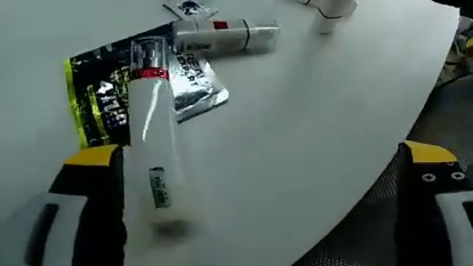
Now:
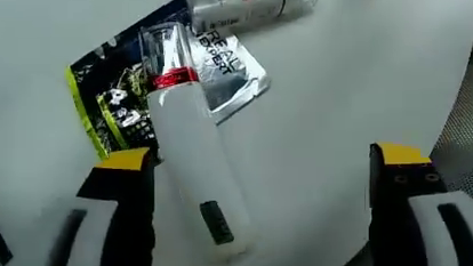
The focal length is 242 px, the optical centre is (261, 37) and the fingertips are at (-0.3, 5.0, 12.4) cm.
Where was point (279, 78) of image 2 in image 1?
[238, 96]
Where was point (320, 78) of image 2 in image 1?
[272, 101]
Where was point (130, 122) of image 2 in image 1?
[110, 108]
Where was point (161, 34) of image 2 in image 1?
[149, 45]
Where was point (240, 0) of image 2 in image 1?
[213, 31]
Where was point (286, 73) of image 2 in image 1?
[245, 94]
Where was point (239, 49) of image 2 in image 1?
[207, 70]
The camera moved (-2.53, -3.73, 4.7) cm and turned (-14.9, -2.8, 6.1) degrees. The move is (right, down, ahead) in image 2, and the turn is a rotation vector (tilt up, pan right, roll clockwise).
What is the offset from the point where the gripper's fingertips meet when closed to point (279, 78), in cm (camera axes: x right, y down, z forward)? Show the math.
Same point in image 1: (238, 96)
Lens distortion: small
Corrected for the turn = (238, 96) rotated by (14.9, 2.8, -6.1) degrees = (253, 33)
Parallax in y = 33 − 78 = -45 px
Pixels from centre = 33 − 37 = -4 px
Depth = (focal length × move down − pixels from centre × move ahead) ÷ parallax = (242 × (-3.73) − (-4) × 4.7) ÷ (-45) = (-902.66 − (-18.8)) ÷ (-45) = -883.86 ÷ (-45) = 19.6 cm
Right of the camera = (x − centre x) × depth ÷ focal length = (279 − 261) × 19.6 ÷ 242 = 1.5 cm
Down from the camera = (y − centre y) × depth ÷ focal length = (78 − 37) × 19.6 ÷ 242 = 3.3 cm
Offset = (right, down, depth) − fingertips = (1.5, 3.3, 19.6) − (-0.3, 5.0, 12.4) = (1.8, -1.7, 7.2) cm
Between the fingers? no
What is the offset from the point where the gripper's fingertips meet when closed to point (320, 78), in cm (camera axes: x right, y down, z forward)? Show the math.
Same point in image 1: (272, 101)
Lens distortion: small
Corrected for the turn = (272, 101) rotated by (14.9, 2.8, -6.1) degrees = (287, 35)
Parallax in y = 35 − 78 = -43 px
Pixels from centre = 35 − 37 = -2 px
Depth = (focal length × move down − pixels from centre × move ahead) ÷ parallax = (242 × (-3.73) − (-2) × 4.7) ÷ (-43) = (-902.66 − (-9.4)) ÷ (-43) = -893.26 ÷ (-43) = 20.8 cm
Right of the camera = (x − centre x) × depth ÷ focal length = (320 − 261) × 20.8 ÷ 242 = 5.1 cm
Down from the camera = (y − centre y) × depth ÷ focal length = (78 − 37) × 20.8 ÷ 242 = 3.5 cm
Offset = (right, down, depth) − fingertips = (5.1, 3.5, 20.8) − (-0.3, 5.0, 12.4) = (5.4, -1.5, 8.4) cm
Between the fingers? no
